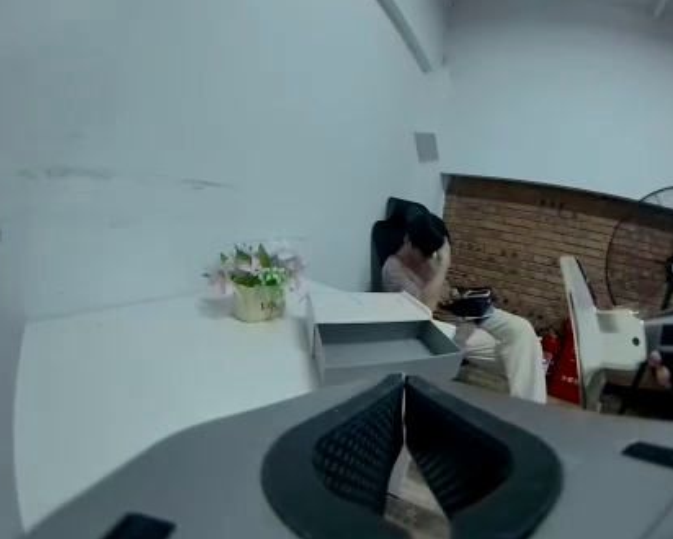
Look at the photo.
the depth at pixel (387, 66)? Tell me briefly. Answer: Estimated at 1.078 meters.
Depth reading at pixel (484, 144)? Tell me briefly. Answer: Estimated at 1.376 meters.
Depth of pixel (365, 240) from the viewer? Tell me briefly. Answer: About 1.319 meters from the camera.
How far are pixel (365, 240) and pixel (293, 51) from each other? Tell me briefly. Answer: Looks like 0.919 meters.
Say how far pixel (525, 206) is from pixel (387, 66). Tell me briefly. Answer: Estimated: 1.319 meters.
